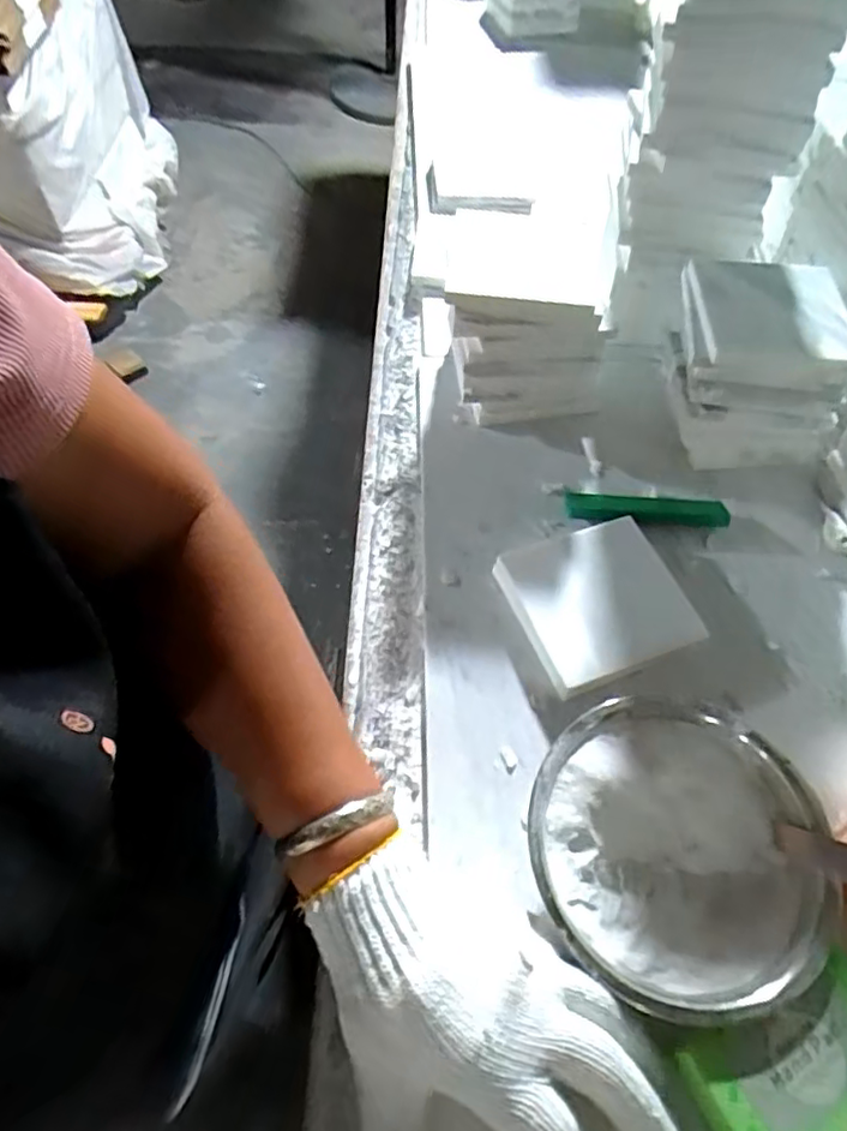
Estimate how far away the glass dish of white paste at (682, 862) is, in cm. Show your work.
Endpoints: (682, 703), (682, 1026)
True size: about 16.9 cm
Apparent size = 1026 - 703 = 323 px
Focal length: about 710 px
Depth = focal length * true size / apparent size = 710 * 16.9 / 323 = 37.1 cm
